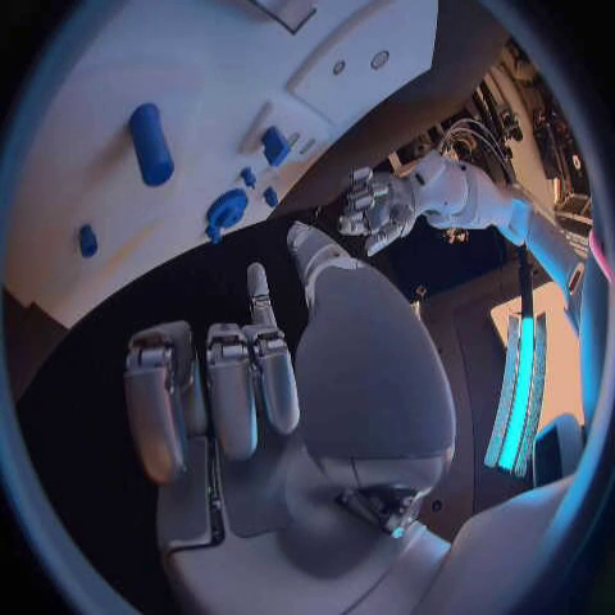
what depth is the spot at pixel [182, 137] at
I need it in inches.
3.0 in
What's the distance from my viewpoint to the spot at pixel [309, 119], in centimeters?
14.2 cm
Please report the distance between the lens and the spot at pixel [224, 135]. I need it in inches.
4.2 in
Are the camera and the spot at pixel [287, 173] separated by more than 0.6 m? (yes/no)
no
